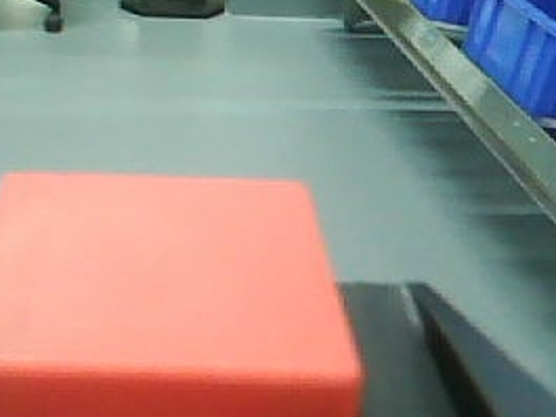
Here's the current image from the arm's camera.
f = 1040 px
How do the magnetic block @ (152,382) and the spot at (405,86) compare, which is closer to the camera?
The magnetic block @ (152,382).
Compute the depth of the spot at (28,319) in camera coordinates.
0.08 meters.
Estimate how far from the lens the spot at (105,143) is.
2.36 meters.
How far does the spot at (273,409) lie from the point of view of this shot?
0.08 meters.
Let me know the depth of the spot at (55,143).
2.33 meters.
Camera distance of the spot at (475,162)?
2.47 meters.
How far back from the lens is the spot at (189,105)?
2.59 meters.
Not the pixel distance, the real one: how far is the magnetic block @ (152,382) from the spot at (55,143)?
2.31 meters.
